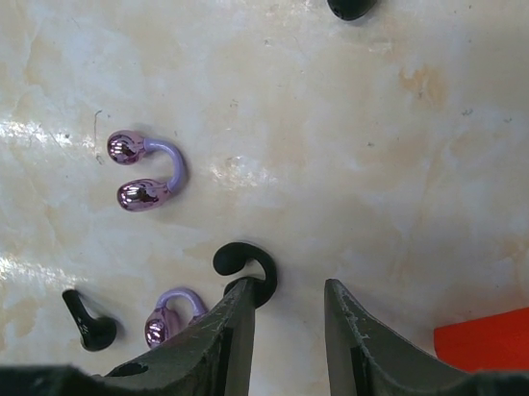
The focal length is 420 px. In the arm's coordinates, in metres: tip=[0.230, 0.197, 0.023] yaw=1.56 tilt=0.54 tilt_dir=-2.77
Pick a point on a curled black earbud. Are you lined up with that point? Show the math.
Curled black earbud: at (231, 258)
Where the gripper would land: (297, 275)
Error right in the image ≈ -0.024 m
Error up in the image ≈ 0.008 m
Image right, in the arm's axes = (cos(yaw), sin(yaw)) = (cos(1.56), sin(1.56)) = (0.011, 1.000)
Image up, in the arm's axes = (-sin(yaw), cos(yaw)) = (-1.000, 0.011)
Move = error right × image right + error up × image up = -0.024 × (0.011, 1.000) + 0.008 × (-1.000, 0.011) = (-0.008, -0.024) m
Goal = tip + move = (0.230, 0.197) + (-0.008, -0.024) = (0.222, 0.173) m
Length of the move = √((-0.008)² + (-0.024)²) = 0.025 m
Lined up (within 0.02 m)? 0.025 ≥ 0.02, so no
